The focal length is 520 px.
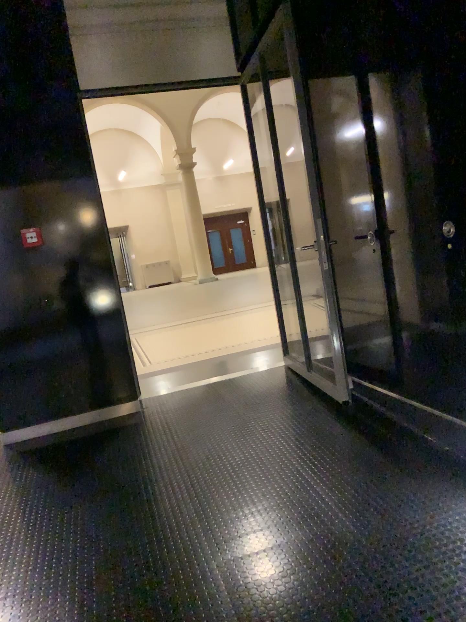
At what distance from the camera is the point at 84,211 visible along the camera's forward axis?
12.6 feet

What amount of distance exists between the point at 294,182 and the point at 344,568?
9.84ft

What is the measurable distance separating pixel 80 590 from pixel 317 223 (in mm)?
2342

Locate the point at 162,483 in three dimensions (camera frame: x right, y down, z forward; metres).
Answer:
(-0.38, 0.98, 2.83)

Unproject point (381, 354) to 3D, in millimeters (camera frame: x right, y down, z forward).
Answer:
(951, 322, 3291)

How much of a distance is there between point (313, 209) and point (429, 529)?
1930 millimetres

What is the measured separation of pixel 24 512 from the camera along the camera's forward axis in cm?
275

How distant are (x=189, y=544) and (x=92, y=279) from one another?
222cm

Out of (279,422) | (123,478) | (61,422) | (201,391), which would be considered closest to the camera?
(123,478)

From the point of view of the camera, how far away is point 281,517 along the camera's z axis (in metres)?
2.38

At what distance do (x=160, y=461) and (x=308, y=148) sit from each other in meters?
2.10

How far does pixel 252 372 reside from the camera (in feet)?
15.3

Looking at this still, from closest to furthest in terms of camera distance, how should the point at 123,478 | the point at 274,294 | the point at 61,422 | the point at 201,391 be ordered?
the point at 123,478 < the point at 61,422 < the point at 201,391 < the point at 274,294

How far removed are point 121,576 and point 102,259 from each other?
7.77ft

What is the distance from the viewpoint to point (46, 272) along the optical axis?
381 cm

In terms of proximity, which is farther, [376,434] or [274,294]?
[274,294]

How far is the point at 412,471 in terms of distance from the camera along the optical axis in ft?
8.53

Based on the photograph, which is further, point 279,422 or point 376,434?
point 279,422

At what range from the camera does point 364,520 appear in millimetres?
2254

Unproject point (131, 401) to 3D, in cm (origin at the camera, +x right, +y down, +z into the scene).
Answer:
(-78, 75, 399)

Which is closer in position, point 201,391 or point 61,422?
point 61,422

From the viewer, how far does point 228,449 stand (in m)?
3.13

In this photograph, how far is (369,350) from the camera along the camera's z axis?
131 inches
